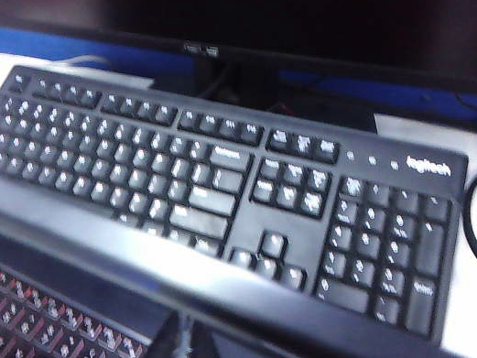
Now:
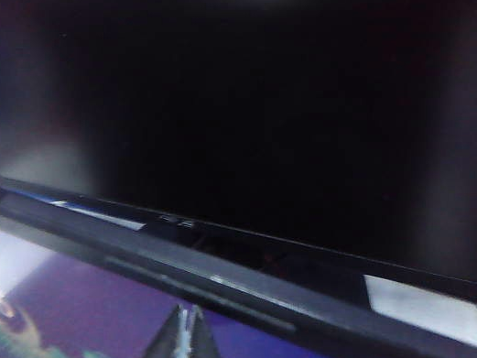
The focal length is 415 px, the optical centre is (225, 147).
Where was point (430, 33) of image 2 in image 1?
out of view
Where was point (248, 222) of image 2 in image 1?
[273, 43]
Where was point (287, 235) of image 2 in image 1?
[312, 53]
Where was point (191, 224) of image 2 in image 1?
[215, 51]
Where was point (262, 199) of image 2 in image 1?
[288, 14]
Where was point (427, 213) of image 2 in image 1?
[456, 11]
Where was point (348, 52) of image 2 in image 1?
out of view
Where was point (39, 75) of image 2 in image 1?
out of view
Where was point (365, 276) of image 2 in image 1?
[374, 114]
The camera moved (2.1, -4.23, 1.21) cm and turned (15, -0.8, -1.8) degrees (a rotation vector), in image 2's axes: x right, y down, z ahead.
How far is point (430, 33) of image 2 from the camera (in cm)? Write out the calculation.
In image 1: out of view, so can't triangulate
Depth ≈ 16.9 cm
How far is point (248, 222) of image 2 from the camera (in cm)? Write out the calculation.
In image 1: (273, 43)
Lens distortion: small
Corrected for the turn = (273, 43) rotated by (-15, 0.8, 1.8) degrees = (279, 155)
Parallax in y = 155 - 222 = -67 px
Pixels from centre = 155 - 147 = 8 px
Depth = (focal length × move down - pixels from centre × move ahead) / parallax = (415 × (-4.23) - 8 × 1.21) / (-67) = (-1755.45 - 9.68) / (-67) = -1765.13 / (-67) = 26.3 cm
